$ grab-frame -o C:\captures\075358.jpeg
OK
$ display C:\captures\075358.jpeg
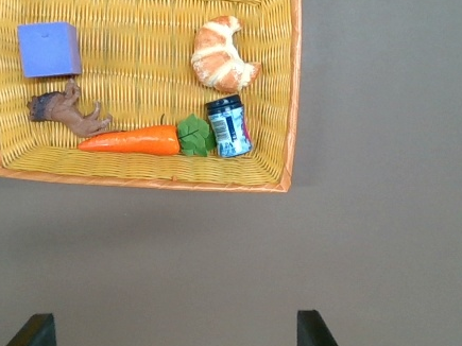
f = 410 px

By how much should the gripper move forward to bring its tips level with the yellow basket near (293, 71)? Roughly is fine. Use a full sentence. Along the gripper's pointing direction, the yellow basket near (293, 71) lies ahead of the fingertips by 37 cm.
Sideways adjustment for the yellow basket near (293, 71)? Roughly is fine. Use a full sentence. Seen from the wrist camera, the yellow basket near (293, 71) is offset from the fingertips by 13 cm to the right.
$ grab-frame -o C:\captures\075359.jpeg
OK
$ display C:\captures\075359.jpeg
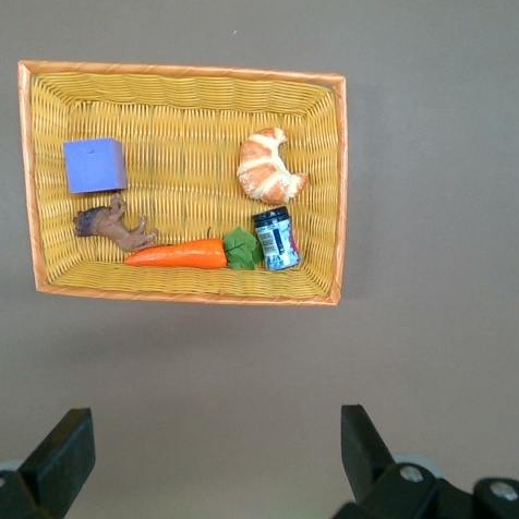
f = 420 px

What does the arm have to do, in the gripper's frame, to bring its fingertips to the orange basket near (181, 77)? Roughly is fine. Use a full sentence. The TCP reaches the orange basket near (181, 77) after a tool-frame translation of 6 cm to the left, 24 cm up and 37 cm forward.
